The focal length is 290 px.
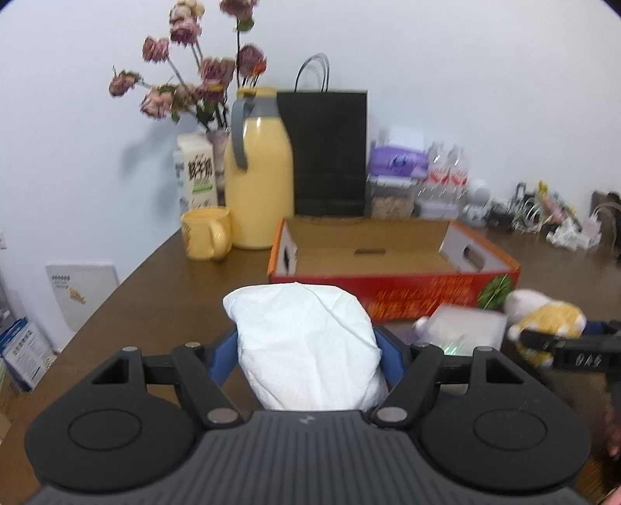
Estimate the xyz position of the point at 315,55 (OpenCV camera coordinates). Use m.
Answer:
(0.018, -0.538, 0.627)

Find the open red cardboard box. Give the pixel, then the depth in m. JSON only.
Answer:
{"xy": [388, 299], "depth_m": 0.319}

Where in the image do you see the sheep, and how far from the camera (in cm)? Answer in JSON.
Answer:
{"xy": [543, 323], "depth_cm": 20.9}

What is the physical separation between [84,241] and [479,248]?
3.837 ft

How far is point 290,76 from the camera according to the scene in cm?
65.2

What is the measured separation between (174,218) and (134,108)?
37.3 centimetres

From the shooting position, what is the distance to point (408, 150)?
2.024ft

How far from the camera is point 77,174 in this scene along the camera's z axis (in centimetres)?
72.6

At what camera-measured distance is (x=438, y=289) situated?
316mm

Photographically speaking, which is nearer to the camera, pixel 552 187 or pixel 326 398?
pixel 326 398

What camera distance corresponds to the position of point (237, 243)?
567 millimetres

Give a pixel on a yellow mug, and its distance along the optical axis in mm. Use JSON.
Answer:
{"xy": [206, 233], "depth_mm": 494}

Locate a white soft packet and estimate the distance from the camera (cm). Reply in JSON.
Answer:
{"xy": [307, 342], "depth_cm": 12.9}

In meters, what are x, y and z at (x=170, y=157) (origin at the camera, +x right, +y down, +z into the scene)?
(-0.397, -0.293, 0.732)

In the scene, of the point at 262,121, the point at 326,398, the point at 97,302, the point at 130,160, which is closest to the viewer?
the point at 326,398

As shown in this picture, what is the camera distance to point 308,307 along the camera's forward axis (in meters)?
0.15

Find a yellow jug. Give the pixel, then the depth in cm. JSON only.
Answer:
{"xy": [260, 187], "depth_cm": 52.0}

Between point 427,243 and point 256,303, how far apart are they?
0.47m

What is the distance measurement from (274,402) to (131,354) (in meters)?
0.06

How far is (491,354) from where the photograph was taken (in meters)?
0.08

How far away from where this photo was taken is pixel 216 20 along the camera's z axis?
0.57 meters

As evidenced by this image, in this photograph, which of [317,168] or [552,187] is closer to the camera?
[317,168]
